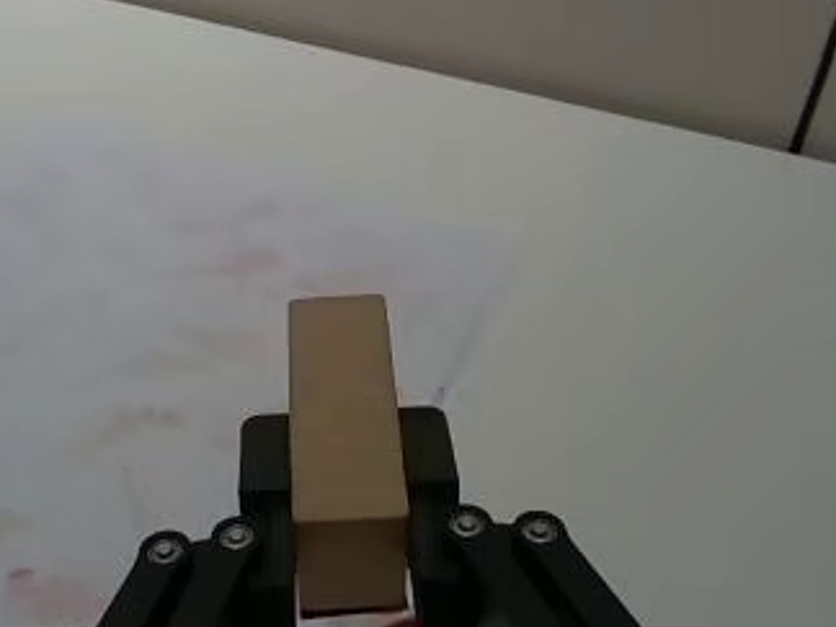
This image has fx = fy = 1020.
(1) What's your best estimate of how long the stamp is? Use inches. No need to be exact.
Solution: About 2 inches.
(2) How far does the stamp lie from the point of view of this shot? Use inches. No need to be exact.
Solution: About 7 inches.
